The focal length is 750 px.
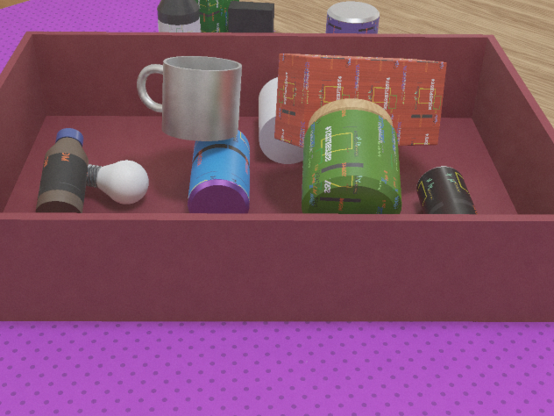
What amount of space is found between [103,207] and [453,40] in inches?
19.25

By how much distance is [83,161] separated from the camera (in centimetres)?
81.6

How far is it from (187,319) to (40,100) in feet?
1.43

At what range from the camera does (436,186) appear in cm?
81.4

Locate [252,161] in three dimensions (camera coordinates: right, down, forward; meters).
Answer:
(-0.030, -0.057, 0.936)

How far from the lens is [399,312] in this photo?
0.71 metres

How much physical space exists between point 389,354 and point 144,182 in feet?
1.10

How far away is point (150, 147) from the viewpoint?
95.7 cm

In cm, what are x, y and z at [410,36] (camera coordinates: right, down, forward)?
(17.1, -21.9, 96.8)

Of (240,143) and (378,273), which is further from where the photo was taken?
(240,143)

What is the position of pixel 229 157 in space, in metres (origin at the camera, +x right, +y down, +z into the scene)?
(-0.052, -0.055, 0.823)

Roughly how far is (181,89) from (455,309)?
355 millimetres

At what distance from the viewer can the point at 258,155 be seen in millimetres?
948

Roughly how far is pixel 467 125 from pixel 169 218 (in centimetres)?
52.8

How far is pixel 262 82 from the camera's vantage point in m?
1.00

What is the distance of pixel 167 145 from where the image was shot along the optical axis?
37.93 inches

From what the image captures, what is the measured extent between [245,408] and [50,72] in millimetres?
560

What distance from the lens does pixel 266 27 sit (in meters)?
1.12

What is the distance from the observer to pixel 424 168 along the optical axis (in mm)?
934
